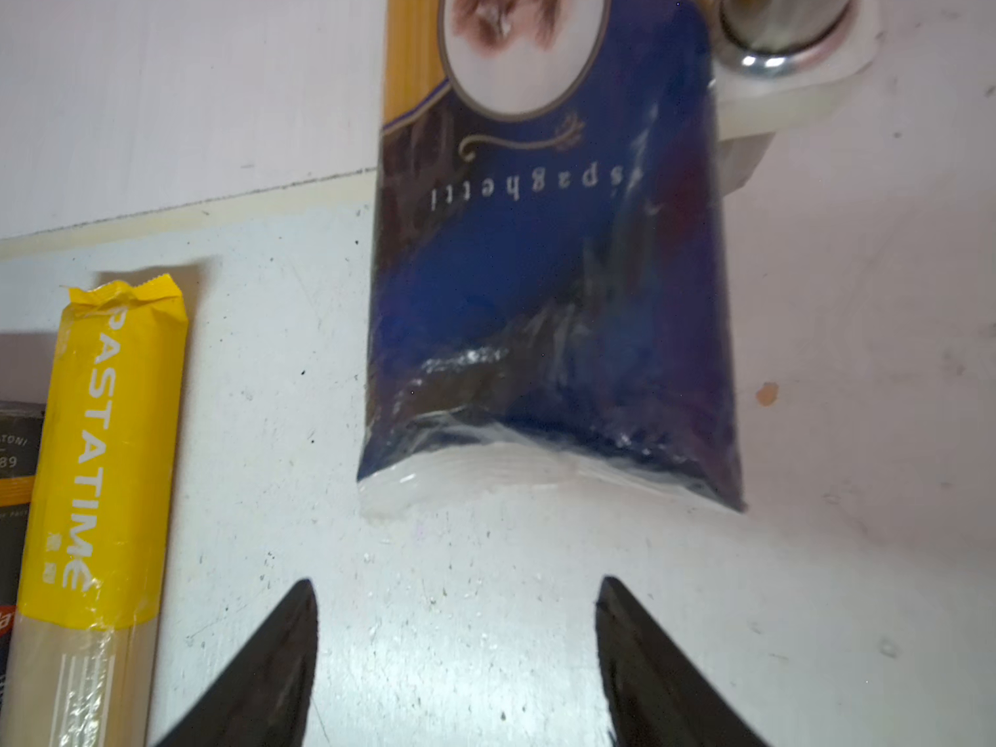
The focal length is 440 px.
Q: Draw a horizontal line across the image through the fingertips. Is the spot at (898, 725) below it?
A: Yes.
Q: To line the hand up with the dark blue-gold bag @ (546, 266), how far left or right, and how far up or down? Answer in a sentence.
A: Correction is 2.2 centimeters to the right and 6.1 centimeters up.
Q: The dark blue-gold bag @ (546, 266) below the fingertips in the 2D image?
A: No.
